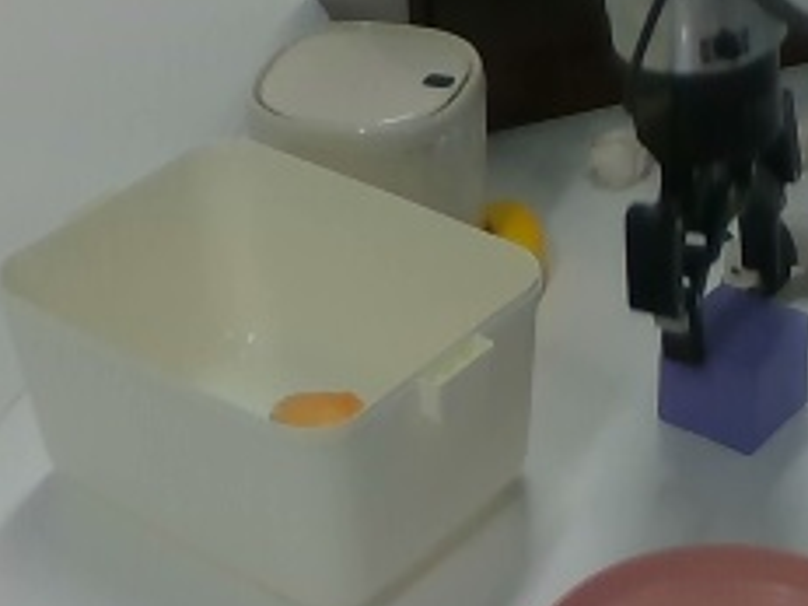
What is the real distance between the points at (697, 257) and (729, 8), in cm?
13.8
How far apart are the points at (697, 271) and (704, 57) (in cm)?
11.9
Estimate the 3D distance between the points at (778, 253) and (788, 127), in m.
0.07
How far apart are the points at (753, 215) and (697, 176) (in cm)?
10.4
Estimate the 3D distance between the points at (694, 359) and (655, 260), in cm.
7.7
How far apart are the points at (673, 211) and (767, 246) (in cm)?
13.7
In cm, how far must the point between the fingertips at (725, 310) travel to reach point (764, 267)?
4.2
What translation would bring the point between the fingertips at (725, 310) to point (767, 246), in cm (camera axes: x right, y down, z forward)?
2.5, -3.5, 1.5
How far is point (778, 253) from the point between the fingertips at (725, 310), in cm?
4.6
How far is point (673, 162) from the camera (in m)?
1.06
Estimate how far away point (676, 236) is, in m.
1.05
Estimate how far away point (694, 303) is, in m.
1.08
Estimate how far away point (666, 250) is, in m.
1.05
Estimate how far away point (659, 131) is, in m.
1.05
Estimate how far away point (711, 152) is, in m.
1.05
